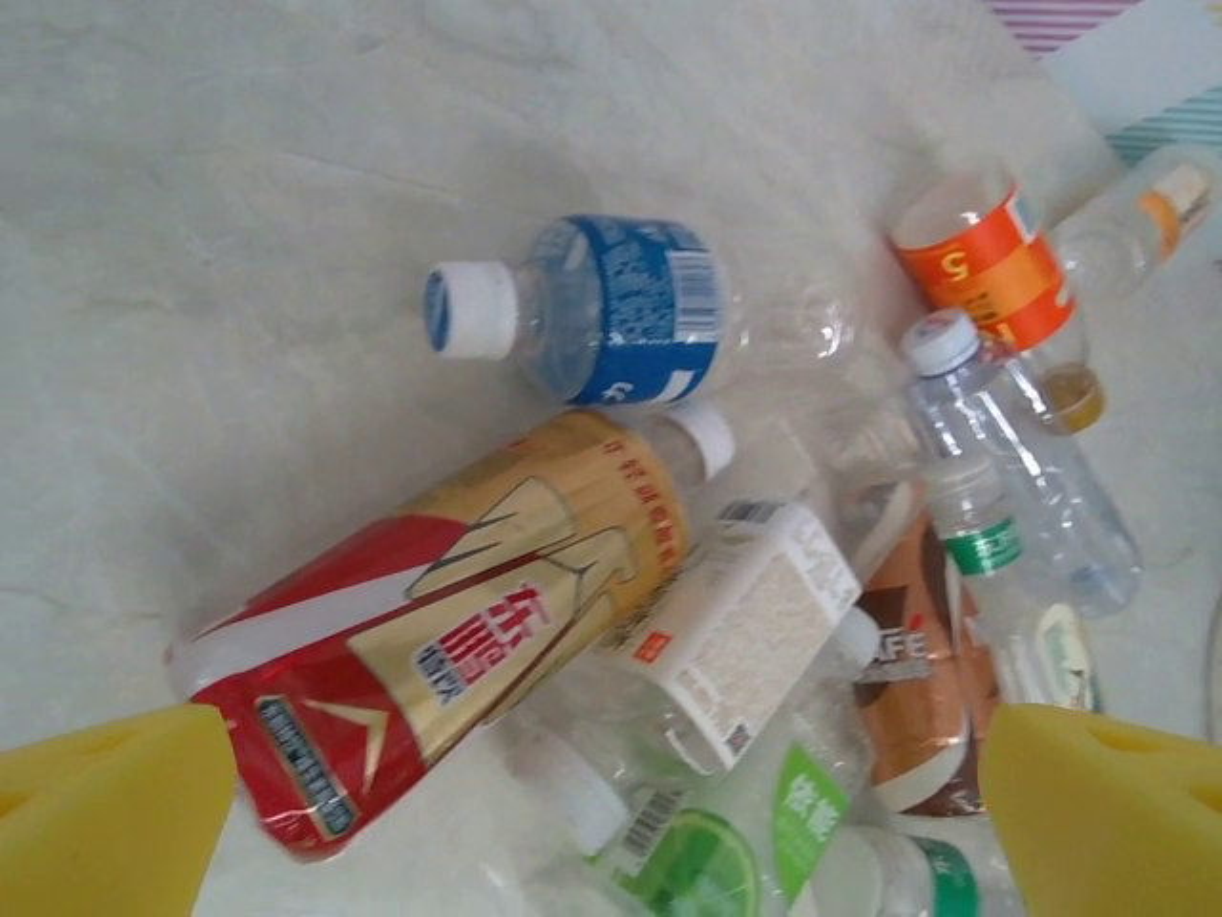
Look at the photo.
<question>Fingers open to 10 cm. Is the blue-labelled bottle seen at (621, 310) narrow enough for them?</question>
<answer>yes</answer>
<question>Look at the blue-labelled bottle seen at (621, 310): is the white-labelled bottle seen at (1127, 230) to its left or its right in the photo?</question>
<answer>right</answer>
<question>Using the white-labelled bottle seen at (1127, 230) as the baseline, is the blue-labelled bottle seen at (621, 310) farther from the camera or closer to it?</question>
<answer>closer</answer>
